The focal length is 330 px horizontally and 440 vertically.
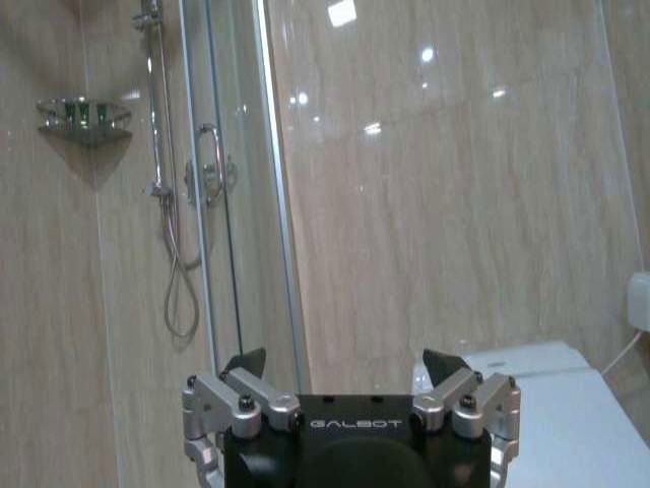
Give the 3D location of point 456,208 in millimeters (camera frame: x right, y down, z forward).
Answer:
(416, -95, 1080)

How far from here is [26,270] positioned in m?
1.118

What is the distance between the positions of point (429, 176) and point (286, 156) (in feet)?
1.668

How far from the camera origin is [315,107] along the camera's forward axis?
1.205 metres

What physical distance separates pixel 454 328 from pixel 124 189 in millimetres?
1343

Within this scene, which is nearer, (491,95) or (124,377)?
(491,95)

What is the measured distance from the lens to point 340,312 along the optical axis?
1156mm

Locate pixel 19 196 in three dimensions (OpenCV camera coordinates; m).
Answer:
(-1.053, -0.130, 1.126)

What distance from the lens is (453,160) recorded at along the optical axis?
1.089 metres

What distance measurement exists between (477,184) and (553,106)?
0.916 feet

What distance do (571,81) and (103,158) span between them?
5.722 ft

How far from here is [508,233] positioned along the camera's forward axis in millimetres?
1040

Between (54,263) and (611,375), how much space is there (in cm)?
185.0

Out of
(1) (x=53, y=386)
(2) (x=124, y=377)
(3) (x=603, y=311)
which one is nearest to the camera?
(3) (x=603, y=311)

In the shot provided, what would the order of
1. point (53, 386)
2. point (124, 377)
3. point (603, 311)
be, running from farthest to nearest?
point (124, 377)
point (53, 386)
point (603, 311)

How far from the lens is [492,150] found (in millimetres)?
1061

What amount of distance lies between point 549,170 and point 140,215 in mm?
1488

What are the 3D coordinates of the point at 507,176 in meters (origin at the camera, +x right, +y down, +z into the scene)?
(0.565, -0.169, 1.047)

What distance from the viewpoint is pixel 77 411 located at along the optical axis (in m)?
1.214

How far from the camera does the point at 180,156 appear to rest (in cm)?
132.3

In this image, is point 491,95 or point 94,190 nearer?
point 491,95

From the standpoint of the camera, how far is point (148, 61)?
4.456 ft

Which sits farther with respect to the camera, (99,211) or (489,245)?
(99,211)
